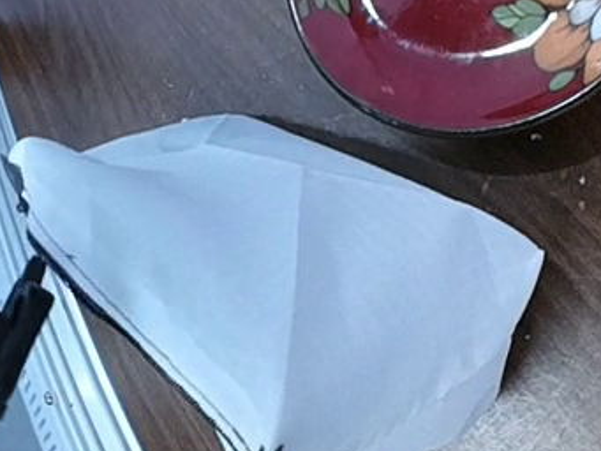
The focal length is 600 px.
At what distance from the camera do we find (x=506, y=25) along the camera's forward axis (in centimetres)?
18.5

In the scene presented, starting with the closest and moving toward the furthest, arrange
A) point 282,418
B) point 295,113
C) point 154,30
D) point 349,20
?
point 282,418
point 349,20
point 295,113
point 154,30

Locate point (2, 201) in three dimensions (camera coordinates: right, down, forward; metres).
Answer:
(-0.248, -0.018, 0.456)

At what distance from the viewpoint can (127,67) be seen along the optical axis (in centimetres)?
33.8

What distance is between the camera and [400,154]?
0.222 m

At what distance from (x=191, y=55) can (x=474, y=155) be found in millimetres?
165

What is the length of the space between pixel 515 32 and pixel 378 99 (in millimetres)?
54

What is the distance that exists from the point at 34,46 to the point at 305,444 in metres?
0.424

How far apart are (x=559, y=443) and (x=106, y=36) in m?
0.335

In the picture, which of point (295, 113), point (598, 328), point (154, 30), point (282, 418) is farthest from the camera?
point (154, 30)

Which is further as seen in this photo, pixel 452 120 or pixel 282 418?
pixel 452 120

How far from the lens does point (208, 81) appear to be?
0.954ft

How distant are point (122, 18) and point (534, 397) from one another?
307 millimetres

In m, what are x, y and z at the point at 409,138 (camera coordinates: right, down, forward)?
(0.041, -0.032, 0.220)

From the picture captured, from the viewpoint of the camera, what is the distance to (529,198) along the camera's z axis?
191 mm

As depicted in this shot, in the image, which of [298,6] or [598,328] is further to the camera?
[298,6]

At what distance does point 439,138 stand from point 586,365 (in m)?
0.095

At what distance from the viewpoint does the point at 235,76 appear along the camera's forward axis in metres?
0.279

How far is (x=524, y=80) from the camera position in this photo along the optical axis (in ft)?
0.584

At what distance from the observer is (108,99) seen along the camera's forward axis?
352 mm

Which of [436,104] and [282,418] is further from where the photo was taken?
[436,104]

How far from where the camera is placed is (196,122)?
0.273 metres

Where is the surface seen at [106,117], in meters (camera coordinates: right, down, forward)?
(-0.119, -0.067, 0.352)
